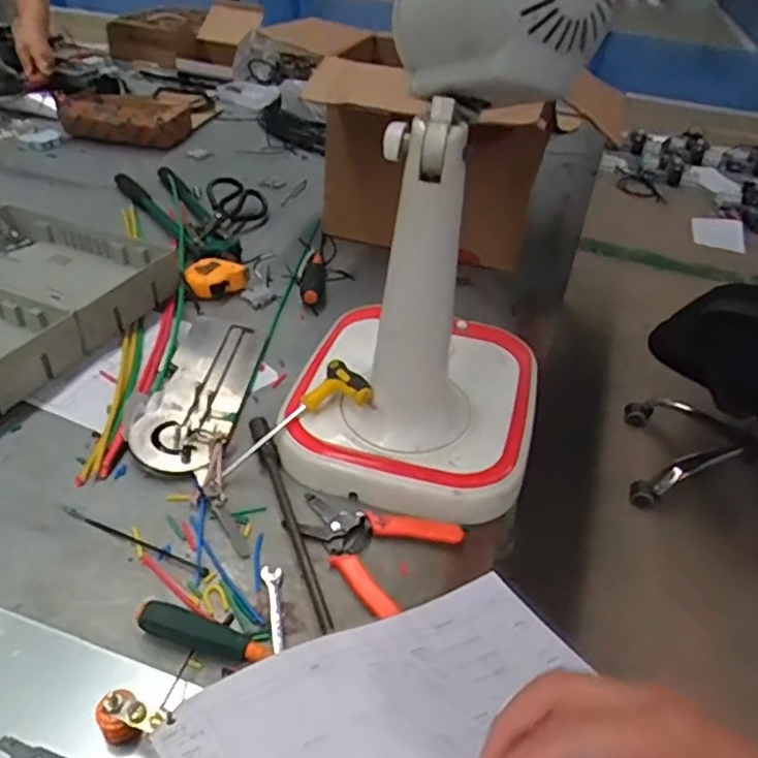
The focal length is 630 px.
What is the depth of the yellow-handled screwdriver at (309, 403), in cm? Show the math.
Edges: (221, 473), (374, 394)
Physical span across the line of sight: about 16.6 cm
Span in the image = sqrt((374 - 221)^2 + (473 - 394)^2) = 172 px
Depth = focal length * physical span / span in the image = 630 * 16.6 / 172 = 60.8 cm
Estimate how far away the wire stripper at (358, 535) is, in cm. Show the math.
Edges: (306, 502), (464, 535)
Physical span across the line of sight: about 14.2 cm
Span in the image = sqrt((464 - 306)^2 + (535 - 502)^2) = 161 px
Depth = focal length * physical span / span in the image = 630 * 14.2 / 161 = 55.6 cm
